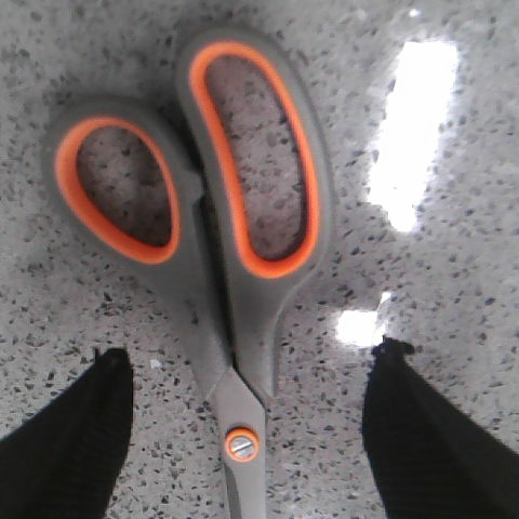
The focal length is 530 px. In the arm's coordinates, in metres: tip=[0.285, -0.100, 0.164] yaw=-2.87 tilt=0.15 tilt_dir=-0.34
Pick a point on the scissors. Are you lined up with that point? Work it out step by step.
Scissors: pixel (233, 356)
Spot straight below the gripper: (264, 316)
Gap right in the picture ≈ -0.009 m
Gap up in the picture ≈ -0.015 m
Picture right, in the arm's axes = (cos(yaw), sin(yaw)) = (cos(-2.87), sin(-2.87)) = (-0.963, -0.268)
Picture up, in the arm's axes = (-sin(yaw), cos(yaw)) = (0.268, -0.963)
Move = gap right × picture right + gap up × picture up = -0.009 × (-0.963, -0.268) + (-0.015) × (0.268, -0.963) = (0.005, 0.017) m
Target = tip + move = (0.285, -0.100) + (0.005, 0.017) = (0.290, -0.083) m
Length of the move = √(0.005² + 0.017²) = 0.018 m
Lined up (within 0.02 m)? 0.018 < 0.02, so yes
